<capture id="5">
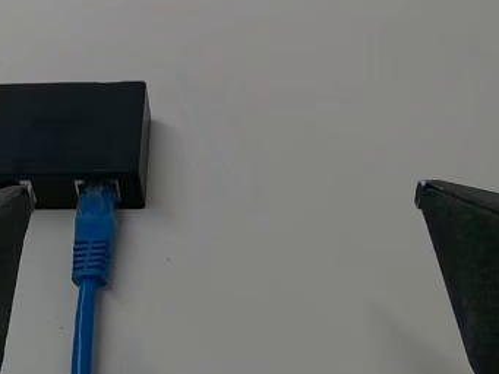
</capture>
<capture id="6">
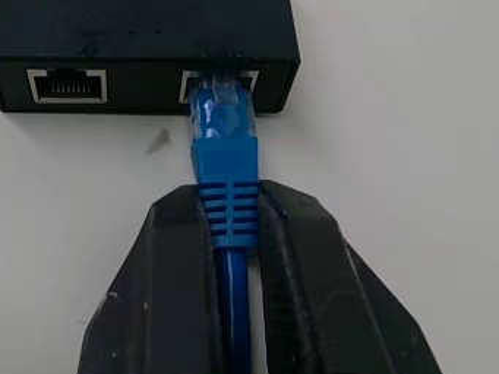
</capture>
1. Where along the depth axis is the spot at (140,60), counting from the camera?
around 9.6 cm
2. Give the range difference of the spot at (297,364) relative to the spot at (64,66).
around -2.9 cm
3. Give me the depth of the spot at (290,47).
around 10.3 cm
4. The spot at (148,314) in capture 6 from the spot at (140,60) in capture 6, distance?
around 4.9 cm
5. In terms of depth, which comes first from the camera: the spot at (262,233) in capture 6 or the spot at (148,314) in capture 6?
the spot at (148,314) in capture 6
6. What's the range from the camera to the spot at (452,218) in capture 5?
around 9.8 cm
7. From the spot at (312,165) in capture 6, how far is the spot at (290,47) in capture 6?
around 2.5 cm
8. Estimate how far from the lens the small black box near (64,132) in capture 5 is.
around 17.7 cm
